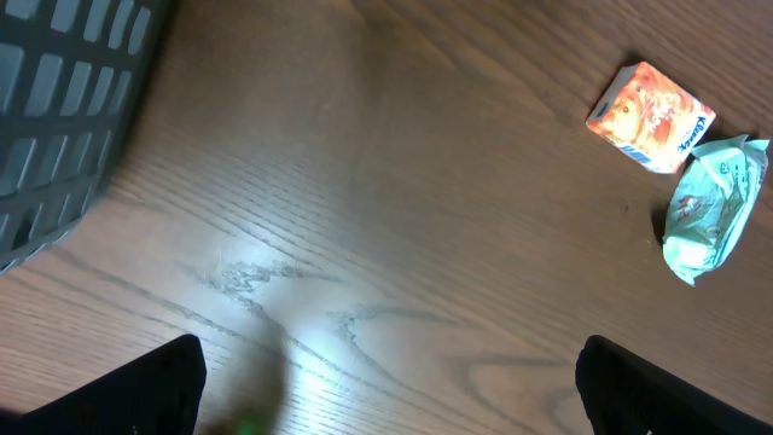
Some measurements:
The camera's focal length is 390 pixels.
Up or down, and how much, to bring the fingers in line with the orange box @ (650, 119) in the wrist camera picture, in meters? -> 0.013 m up
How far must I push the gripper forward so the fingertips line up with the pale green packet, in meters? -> About 0.214 m
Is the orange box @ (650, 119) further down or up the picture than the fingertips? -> Up
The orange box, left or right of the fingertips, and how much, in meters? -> 0.188 m right
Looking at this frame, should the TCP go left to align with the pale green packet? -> Nope
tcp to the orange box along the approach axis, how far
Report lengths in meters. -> About 0.212 m
